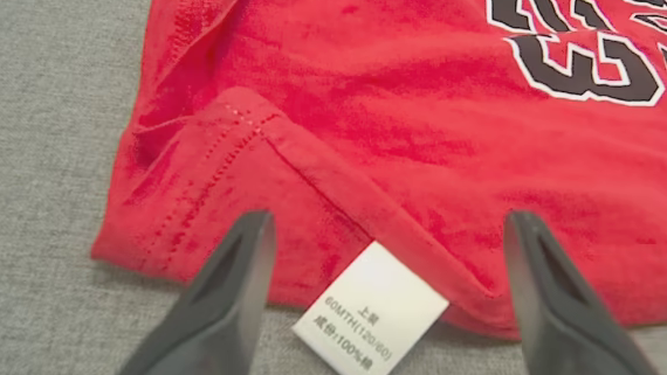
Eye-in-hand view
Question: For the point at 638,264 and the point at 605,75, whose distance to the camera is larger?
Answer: The point at 605,75, I'd say.

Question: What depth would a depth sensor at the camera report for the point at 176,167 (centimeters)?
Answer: It's roughly 15.5 cm from the lens.

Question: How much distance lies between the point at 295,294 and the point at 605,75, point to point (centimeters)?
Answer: Estimated: 18.3 cm.

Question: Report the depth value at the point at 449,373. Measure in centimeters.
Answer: I'd say 14.8 cm.

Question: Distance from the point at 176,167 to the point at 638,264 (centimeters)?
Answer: Roughly 13.4 cm.

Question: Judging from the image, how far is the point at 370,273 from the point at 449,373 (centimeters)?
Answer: My estimate is 3.4 cm.

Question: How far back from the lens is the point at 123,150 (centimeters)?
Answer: That's 16.8 cm.

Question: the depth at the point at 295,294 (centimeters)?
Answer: I'd estimate 15.2 cm.

